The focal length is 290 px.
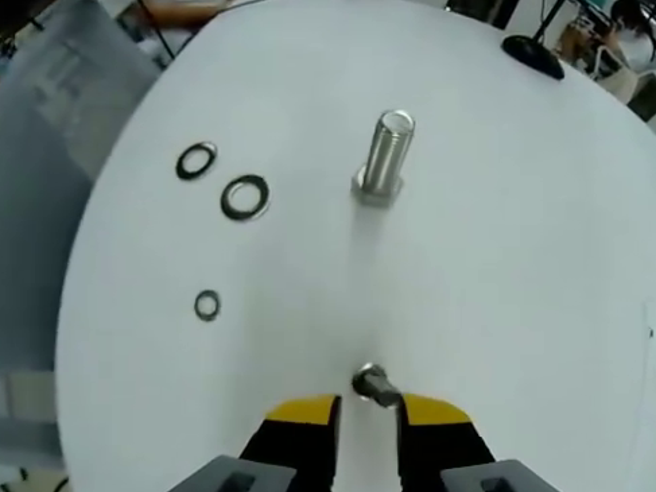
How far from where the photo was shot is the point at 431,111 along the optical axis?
217mm

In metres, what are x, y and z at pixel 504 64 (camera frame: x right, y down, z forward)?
(0.217, -0.245, 0.262)

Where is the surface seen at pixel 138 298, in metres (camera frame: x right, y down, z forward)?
(-0.131, 0.032, 0.162)

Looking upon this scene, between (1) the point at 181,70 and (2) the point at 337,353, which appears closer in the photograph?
(2) the point at 337,353

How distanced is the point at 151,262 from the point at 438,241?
0.637ft

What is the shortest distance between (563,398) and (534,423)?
0.113 feet

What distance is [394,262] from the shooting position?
170 millimetres

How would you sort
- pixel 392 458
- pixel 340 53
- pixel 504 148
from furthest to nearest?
pixel 340 53 → pixel 504 148 → pixel 392 458

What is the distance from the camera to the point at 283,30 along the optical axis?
0.268m

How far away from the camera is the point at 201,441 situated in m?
0.132

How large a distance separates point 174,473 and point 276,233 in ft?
0.583

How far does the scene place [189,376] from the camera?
0.146m

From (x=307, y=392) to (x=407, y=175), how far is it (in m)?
0.155

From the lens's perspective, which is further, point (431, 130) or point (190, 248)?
point (431, 130)

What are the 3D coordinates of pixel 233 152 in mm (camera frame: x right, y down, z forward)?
(-71, -70, 199)

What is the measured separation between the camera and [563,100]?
0.250 m

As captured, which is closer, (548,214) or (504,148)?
(548,214)

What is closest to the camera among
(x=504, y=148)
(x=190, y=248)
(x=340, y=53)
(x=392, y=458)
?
(x=392, y=458)

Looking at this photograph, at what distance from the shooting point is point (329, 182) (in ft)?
0.621

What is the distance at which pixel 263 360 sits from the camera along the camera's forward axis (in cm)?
15.1

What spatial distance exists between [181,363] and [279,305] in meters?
0.074

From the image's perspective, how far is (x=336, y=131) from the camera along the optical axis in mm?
205

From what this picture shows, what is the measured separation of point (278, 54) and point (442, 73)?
0.169m
